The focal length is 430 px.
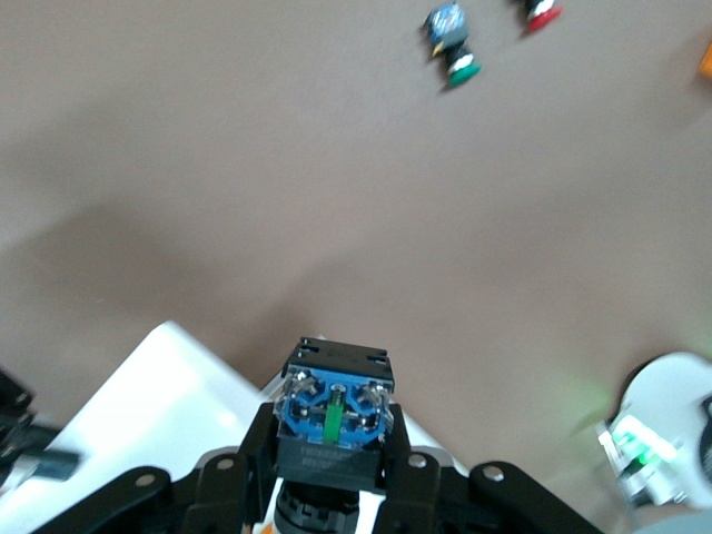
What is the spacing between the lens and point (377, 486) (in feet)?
0.435

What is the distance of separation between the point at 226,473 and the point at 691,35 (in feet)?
2.307

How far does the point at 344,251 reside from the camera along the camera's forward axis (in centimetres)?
52.6

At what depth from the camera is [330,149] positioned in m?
0.502

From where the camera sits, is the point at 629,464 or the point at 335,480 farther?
the point at 629,464

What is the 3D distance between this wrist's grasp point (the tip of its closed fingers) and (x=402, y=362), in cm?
40.9

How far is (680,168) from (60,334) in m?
0.805

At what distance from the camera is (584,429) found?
0.621 metres

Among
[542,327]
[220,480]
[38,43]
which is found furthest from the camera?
[542,327]

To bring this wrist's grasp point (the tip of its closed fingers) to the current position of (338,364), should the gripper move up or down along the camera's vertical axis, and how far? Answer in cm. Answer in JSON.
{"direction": "up", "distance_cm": 2.8}

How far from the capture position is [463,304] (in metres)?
0.559

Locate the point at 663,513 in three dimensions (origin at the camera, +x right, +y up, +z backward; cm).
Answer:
(45.4, -36.4, -63.5)

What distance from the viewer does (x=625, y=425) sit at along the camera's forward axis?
1.918 feet

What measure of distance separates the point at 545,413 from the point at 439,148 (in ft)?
1.305

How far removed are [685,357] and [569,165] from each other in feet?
1.107

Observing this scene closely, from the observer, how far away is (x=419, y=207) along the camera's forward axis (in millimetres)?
528

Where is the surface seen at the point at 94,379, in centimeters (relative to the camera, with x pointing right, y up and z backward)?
(-31.9, -13.4, -51.4)

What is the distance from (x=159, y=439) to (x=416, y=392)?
347 mm

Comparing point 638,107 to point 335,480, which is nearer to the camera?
point 335,480

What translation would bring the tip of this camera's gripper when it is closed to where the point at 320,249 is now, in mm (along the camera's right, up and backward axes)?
(-35, 83, -358)

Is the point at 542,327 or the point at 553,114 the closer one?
the point at 553,114

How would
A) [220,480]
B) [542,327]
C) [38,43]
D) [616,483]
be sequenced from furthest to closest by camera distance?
[616,483] → [542,327] → [38,43] → [220,480]

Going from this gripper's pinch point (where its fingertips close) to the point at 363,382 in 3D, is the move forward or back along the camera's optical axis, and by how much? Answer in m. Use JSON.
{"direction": "back", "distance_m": 0.030}

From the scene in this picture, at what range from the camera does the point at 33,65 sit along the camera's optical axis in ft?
1.466

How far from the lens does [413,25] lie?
19.18 inches

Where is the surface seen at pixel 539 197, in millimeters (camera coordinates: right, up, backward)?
(230, 91, -546)
